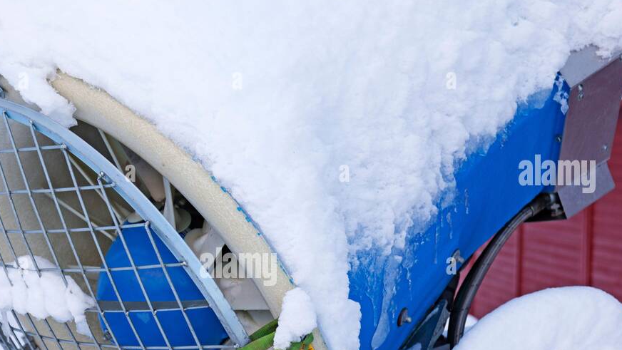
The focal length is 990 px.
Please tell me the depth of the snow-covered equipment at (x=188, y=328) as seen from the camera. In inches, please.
62.6 inches.
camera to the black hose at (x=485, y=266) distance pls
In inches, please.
76.0 inches.
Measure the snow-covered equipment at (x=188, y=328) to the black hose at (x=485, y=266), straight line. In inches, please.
26.2 inches.
